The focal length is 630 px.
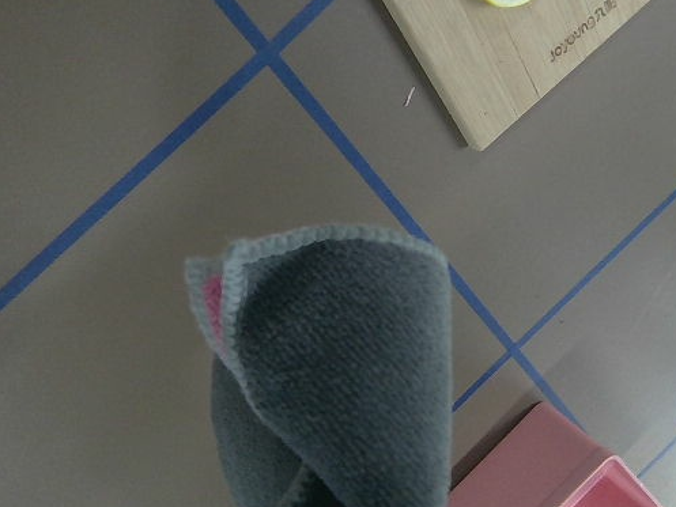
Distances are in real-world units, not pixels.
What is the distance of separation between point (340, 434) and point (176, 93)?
0.313 meters

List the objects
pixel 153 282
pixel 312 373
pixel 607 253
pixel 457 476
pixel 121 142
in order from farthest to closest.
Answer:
pixel 457 476
pixel 607 253
pixel 153 282
pixel 121 142
pixel 312 373

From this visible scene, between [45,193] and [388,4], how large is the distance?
247 millimetres

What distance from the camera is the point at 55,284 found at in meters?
0.417

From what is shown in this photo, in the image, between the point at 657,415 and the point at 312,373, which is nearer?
the point at 312,373

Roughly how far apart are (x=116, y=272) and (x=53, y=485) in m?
0.182

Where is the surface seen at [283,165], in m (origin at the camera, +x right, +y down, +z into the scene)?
(-0.038, -0.062, 0.445)

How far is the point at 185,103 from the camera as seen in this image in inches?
15.70

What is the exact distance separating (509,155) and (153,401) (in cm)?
34.5

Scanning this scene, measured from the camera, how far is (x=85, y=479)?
49.4cm

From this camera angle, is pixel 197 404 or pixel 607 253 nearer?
pixel 197 404

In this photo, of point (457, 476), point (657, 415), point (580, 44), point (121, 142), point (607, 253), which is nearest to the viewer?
point (121, 142)

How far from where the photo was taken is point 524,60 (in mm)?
468

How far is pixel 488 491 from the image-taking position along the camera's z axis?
2.166 feet

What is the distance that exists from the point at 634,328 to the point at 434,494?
0.660 meters

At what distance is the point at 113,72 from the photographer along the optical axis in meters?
0.375

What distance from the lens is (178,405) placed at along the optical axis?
499 mm

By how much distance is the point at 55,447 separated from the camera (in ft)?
1.546

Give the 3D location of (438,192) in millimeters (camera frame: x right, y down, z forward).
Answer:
(82, -50, 510)

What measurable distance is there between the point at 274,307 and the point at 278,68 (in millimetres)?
303

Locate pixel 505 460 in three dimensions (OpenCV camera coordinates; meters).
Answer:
(0.178, 0.220, 0.669)

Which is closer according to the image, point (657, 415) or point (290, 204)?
point (290, 204)

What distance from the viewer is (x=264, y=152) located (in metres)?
0.434
